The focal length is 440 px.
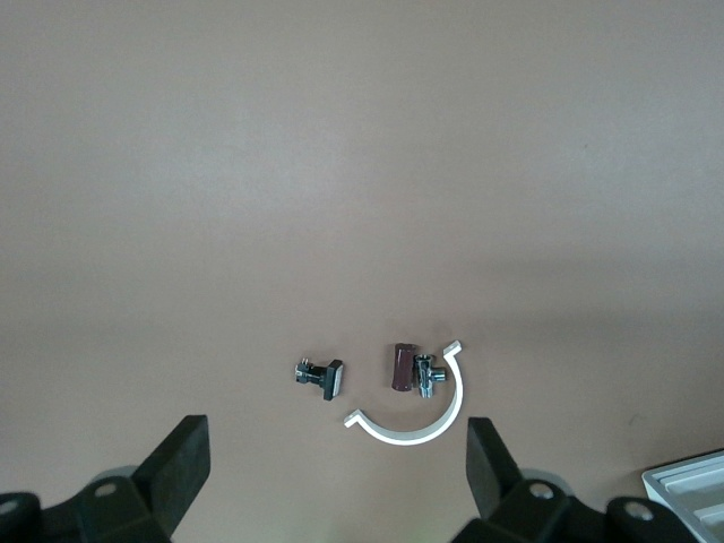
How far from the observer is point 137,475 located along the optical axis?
11.6 centimetres

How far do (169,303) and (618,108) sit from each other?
26.01 inches

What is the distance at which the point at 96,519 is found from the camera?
97 mm

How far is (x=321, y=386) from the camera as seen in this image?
2.022 feet

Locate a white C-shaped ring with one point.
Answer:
(410, 438)

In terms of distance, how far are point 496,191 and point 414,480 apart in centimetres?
43.2

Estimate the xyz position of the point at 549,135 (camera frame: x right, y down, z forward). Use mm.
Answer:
(236, -181, 560)

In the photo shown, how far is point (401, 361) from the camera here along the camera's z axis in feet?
1.963

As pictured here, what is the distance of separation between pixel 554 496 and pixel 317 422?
0.580 meters

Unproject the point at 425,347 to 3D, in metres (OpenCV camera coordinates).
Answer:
(0.085, 0.100, 0.616)

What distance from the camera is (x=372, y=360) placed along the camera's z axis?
2.049ft

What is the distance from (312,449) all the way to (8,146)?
0.616 metres

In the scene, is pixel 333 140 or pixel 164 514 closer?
pixel 164 514

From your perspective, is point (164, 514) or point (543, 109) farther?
point (543, 109)

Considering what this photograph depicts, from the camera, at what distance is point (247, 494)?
2.209 feet

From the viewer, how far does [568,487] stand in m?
0.632

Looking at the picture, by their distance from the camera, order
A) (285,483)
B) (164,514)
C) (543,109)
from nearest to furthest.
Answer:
(164,514) < (543,109) < (285,483)

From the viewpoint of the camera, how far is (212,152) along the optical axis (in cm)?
59.6
